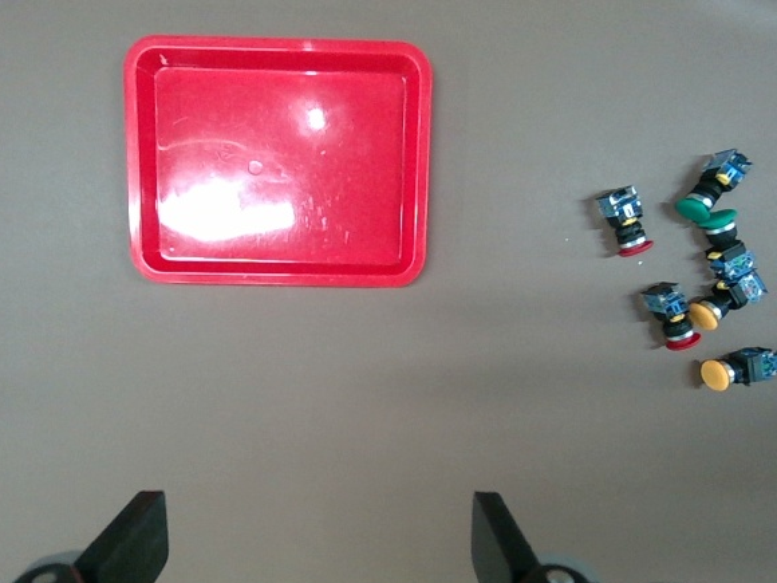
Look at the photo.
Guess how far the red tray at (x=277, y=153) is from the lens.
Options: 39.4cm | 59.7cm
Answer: 59.7cm
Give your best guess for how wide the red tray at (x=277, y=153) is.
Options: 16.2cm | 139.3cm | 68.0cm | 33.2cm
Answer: 33.2cm
